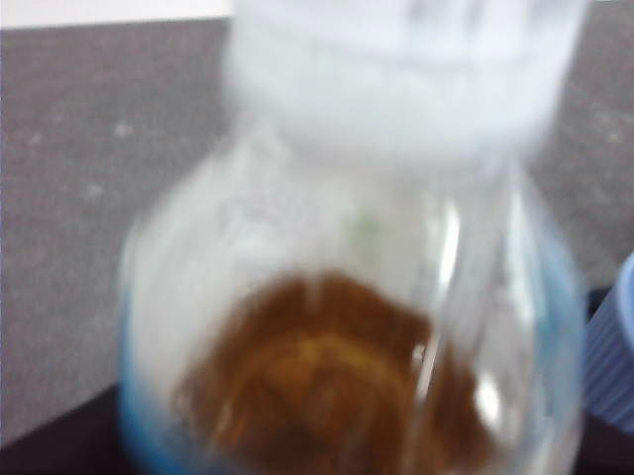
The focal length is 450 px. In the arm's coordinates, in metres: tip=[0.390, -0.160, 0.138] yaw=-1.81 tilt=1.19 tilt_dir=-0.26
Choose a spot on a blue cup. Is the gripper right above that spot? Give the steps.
Blue cup: pixel (608, 378)
Spot straight below the gripper: (323, 407)
Gap right in the picture: about 0.091 m
Gap up in the picture: about 0.004 m
Picture right, in the arm's axes = (cos(yaw), sin(yaw)) = (cos(-1.81), sin(-1.81)) = (-0.237, -0.972)
Picture up, in the arm's axes = (-sin(yaw), cos(yaw)) = (0.972, -0.237)
Move = gap right * picture right + gap up * picture up = 0.091 * (-0.237, -0.972) + 0.004 * (0.972, -0.237) = (-0.018, -0.089) m
Target = tip + move = (0.390, -0.160) + (-0.018, -0.089) = (0.372, -0.249) m
Length of the move = sqrt((-0.018)^2 + (-0.089)^2) = 0.091 m
Lined up (within 0.02 m)? 0.091 >= 0.02, so no
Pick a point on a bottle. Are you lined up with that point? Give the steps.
Bottle: pixel (353, 301)
Spot straight below the gripper: (323, 407)
Gap right in the picture: about 0.023 m
Gap up in the picture: about 0.117 m
Picture right, in the arm's axes = (cos(yaw), sin(yaw)) = (cos(-1.81), sin(-1.81)) = (-0.237, -0.972)
Picture up, in the arm's axes = (-sin(yaw), cos(yaw)) = (0.972, -0.237)
Move = gap right * picture right + gap up * picture up = 0.023 * (-0.237, -0.972) + 0.117 * (0.972, -0.237) = (0.108, -0.050) m
Target = tip + move = (0.390, -0.160) + (0.108, -0.050) = (0.498, -0.210) m
Length of the move = sqrt(0.108^2 + (-0.050)^2) = 0.119 m
Lined up (within 0.02 m)? 0.119 >= 0.02, so no
